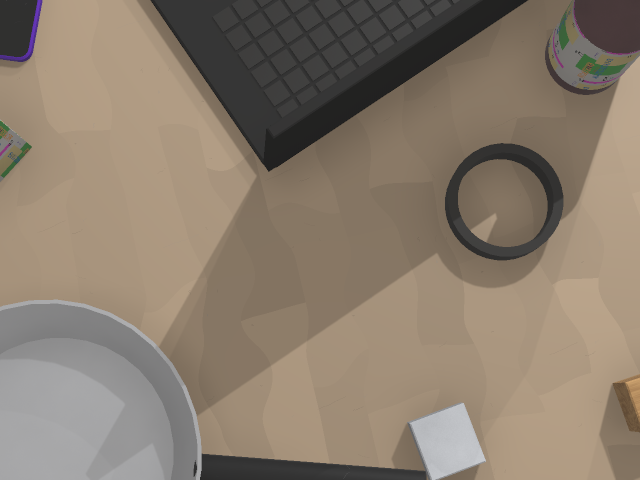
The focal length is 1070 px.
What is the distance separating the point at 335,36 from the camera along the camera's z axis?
0.878 metres

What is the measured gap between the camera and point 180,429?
825mm

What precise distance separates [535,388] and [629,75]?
0.270 meters

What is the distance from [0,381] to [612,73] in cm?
53.8

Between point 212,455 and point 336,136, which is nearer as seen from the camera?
point 212,455

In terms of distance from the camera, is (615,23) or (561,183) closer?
(615,23)

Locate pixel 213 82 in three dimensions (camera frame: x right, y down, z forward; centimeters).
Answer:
(-8.7, -12.9, 87.4)

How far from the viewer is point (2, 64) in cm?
89.0

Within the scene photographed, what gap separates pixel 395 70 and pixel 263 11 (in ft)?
0.607

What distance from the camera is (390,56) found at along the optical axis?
0.669 metres

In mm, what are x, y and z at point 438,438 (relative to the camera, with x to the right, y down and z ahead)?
(91, 152, 816)

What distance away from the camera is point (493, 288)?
0.859m

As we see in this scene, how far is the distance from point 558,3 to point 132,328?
44.0cm

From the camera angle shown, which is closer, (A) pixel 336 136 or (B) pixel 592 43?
(B) pixel 592 43

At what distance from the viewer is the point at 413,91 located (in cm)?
88.3

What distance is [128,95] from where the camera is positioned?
88.5 cm

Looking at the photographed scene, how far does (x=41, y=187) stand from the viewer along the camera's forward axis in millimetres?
875

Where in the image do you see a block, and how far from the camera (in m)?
(446, 442), 0.815 m
